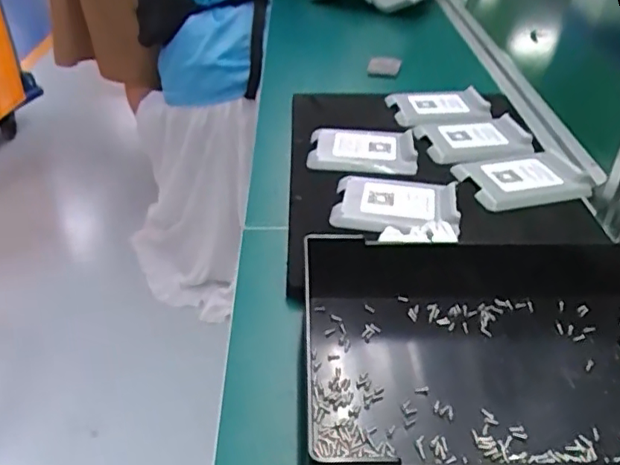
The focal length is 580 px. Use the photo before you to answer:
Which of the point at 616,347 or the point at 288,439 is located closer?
the point at 288,439

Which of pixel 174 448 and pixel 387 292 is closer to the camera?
pixel 387 292

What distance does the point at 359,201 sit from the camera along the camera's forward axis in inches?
19.28

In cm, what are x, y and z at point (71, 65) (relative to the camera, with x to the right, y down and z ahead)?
(-74.3, -51.8, 181.3)

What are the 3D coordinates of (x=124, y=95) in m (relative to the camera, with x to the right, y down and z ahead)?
(-0.563, -0.414, 1.766)

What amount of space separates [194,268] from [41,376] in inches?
18.23

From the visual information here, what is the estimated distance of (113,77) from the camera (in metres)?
1.687

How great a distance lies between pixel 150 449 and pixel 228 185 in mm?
663

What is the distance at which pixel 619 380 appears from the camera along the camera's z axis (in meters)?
0.347

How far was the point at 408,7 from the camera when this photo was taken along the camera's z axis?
3.326ft

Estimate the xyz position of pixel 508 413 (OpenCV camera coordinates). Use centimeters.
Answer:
(11.0, 10.0, 32.3)

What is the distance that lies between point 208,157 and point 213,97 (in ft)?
0.842

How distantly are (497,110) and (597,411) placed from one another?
381 millimetres

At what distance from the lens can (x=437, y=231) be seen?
44.1 cm

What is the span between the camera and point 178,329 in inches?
58.78

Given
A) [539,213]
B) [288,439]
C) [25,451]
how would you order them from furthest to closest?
[25,451], [539,213], [288,439]

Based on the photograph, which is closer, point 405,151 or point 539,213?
point 539,213

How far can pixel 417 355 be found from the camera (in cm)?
36.0

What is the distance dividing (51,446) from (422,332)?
1108 mm

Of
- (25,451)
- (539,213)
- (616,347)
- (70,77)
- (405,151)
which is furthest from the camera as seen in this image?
(70,77)

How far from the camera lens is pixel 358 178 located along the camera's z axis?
0.519m

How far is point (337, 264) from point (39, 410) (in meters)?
1.106

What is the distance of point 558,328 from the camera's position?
0.378 m
